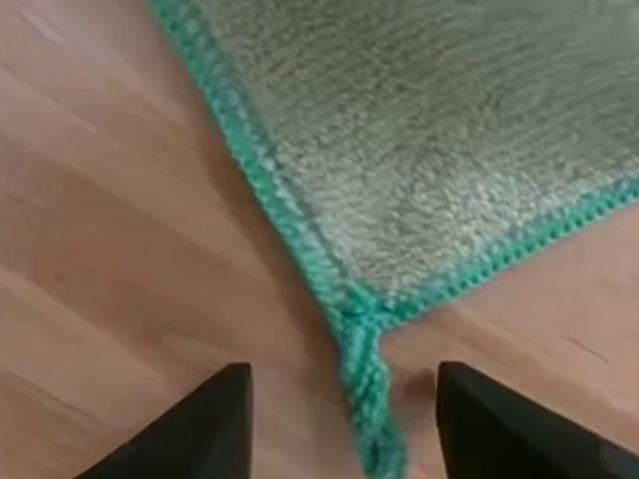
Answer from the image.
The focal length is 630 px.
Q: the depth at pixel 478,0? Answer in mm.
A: 99 mm from the camera.
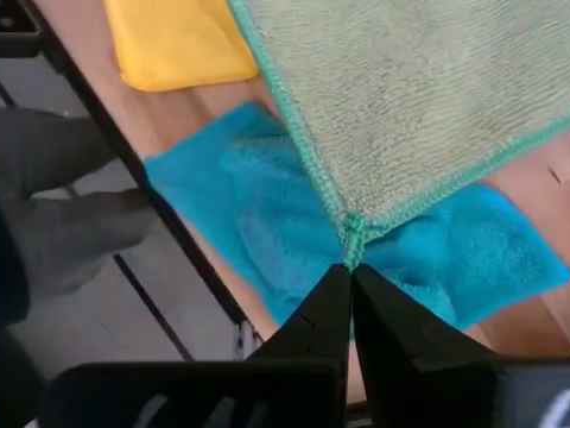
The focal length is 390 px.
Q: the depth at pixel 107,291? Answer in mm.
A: 1713 mm from the camera.
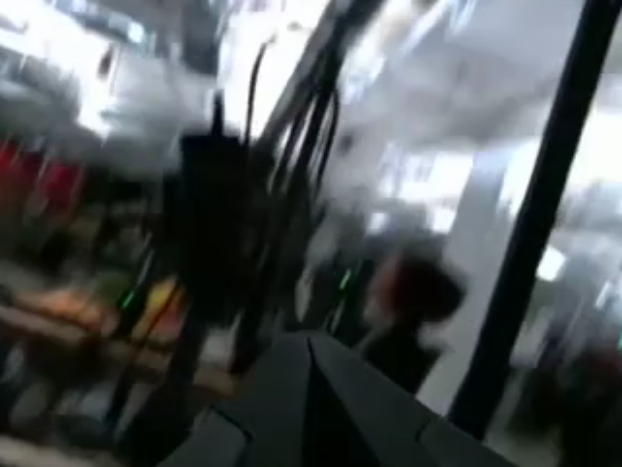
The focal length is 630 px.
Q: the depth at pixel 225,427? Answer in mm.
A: 69 mm from the camera.
